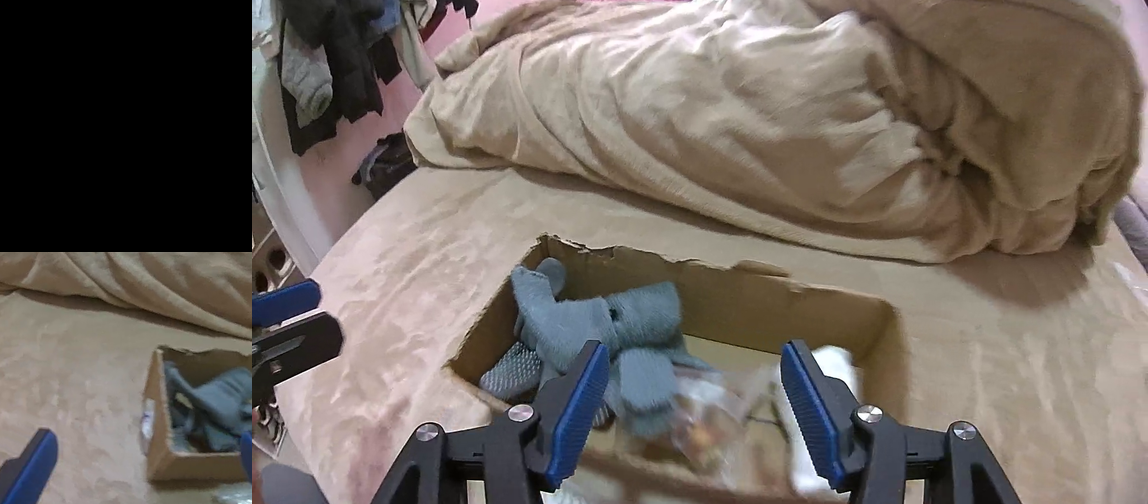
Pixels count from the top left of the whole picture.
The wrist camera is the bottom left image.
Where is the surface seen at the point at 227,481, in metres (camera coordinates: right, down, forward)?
(0.100, 0.105, 0.246)

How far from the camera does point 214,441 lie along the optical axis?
23.5cm

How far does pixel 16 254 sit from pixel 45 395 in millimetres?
241

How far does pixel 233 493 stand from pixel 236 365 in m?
0.143

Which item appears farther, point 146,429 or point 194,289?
point 194,289

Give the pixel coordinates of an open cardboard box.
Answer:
(237, 465)

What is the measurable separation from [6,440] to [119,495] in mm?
125

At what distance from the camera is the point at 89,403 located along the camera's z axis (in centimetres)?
30.2

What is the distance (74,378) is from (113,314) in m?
0.144

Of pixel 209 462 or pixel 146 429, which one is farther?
pixel 146 429

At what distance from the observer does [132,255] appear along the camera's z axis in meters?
0.372

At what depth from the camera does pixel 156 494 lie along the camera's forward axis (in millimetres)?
235

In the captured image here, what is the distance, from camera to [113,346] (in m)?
0.371

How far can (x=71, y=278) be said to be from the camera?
383mm

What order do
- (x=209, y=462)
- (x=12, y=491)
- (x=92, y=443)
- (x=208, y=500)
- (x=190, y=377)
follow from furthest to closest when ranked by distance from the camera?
(x=190, y=377) → (x=92, y=443) → (x=208, y=500) → (x=209, y=462) → (x=12, y=491)

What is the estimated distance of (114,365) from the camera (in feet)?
1.135

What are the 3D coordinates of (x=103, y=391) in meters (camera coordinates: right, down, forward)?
(-0.027, 0.016, 0.315)

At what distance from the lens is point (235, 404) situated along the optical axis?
9.67 inches
